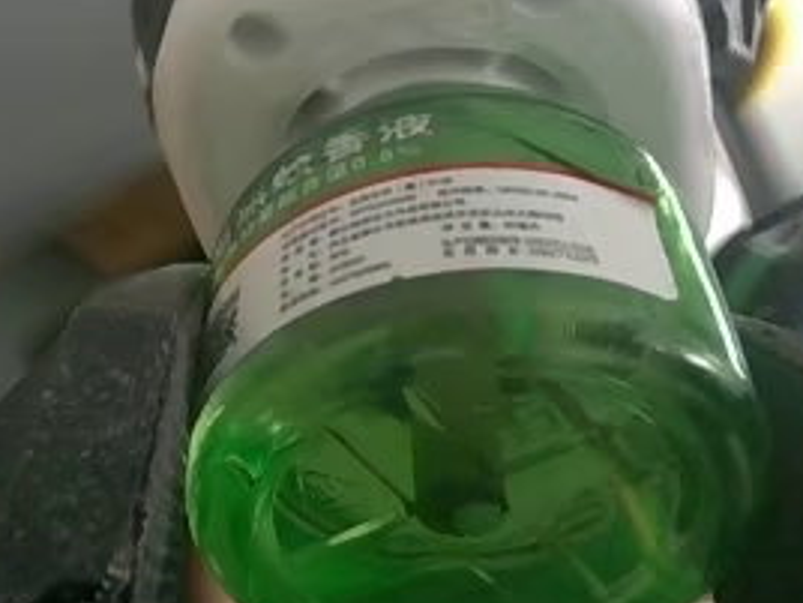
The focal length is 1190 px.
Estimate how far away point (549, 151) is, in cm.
8.6
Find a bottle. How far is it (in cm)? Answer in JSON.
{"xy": [477, 439], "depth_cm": 8.0}
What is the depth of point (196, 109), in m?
0.109
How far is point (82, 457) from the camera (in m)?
0.069
